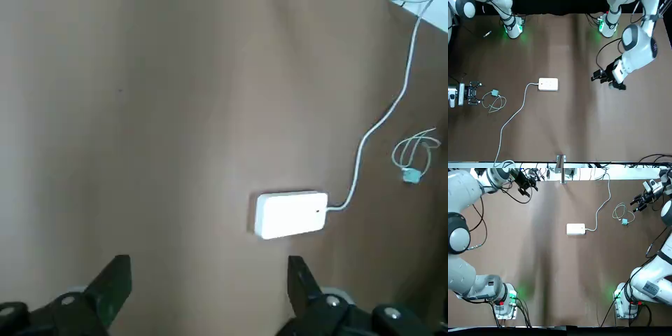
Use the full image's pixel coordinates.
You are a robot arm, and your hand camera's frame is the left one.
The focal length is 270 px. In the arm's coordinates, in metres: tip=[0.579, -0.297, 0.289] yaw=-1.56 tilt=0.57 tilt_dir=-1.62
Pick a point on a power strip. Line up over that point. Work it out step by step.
Power strip: pixel (291, 214)
Spot straight below the gripper: (115, 181)
Gap right in the image ≈ 0.332 m
Gap up in the image ≈ -0.102 m
Image right, in the arm's axes = (cos(yaw), sin(yaw)) = (cos(-1.56), sin(-1.56)) = (0.011, -1.000)
Image up, in the arm's axes = (-sin(yaw), cos(yaw)) = (1.000, 0.011)
Move = gap right × image right + gap up × image up = 0.332 × (0.011, -1.000) + (-0.102) × (1.000, 0.011) = (-0.098, -0.333) m
Target = tip + move = (0.579, -0.297) + (-0.098, -0.333) = (0.481, -0.630) m
Length of the move = √((-0.098)² + (-0.333)²) = 0.347 m
Lined up before the move (within 0.02 m)? 0.347 ≥ 0.02, so no
